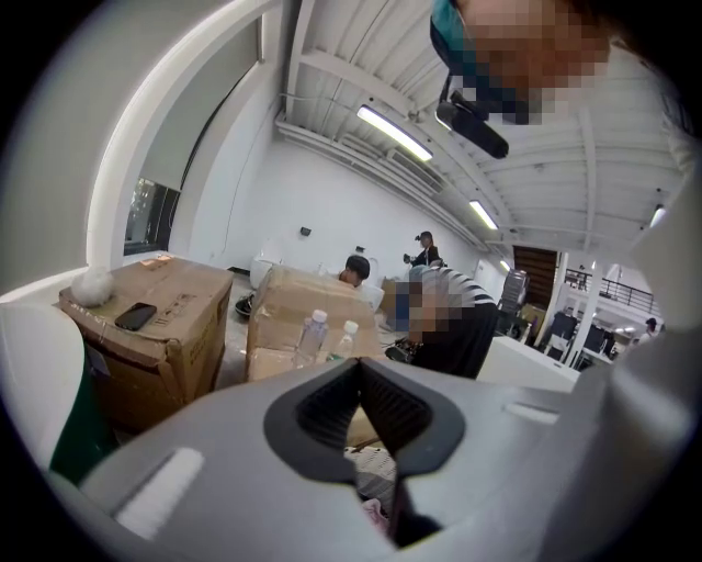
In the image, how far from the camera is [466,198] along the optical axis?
2571mm

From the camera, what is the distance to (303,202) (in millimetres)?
2554

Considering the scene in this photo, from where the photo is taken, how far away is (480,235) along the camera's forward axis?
383.2cm

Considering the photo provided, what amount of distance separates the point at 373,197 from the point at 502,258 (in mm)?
4659

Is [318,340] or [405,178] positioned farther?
[405,178]

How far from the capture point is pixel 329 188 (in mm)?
2638

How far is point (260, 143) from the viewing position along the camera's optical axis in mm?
1664

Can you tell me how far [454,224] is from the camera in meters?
3.381

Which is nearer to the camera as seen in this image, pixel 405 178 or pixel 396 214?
pixel 405 178

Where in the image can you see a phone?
(134,317)

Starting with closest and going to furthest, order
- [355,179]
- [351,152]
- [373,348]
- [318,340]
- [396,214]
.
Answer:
[318,340] → [373,348] → [351,152] → [355,179] → [396,214]

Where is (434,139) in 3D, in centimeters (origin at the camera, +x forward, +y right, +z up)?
(155.6, 100.3, 171.9)

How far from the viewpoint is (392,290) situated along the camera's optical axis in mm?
3131

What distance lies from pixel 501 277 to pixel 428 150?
213.61 inches

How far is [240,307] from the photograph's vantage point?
4.283 feet

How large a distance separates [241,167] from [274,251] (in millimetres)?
1224

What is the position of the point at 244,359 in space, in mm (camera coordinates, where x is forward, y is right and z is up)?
(899, -715, -527)

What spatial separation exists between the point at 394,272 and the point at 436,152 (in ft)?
7.733
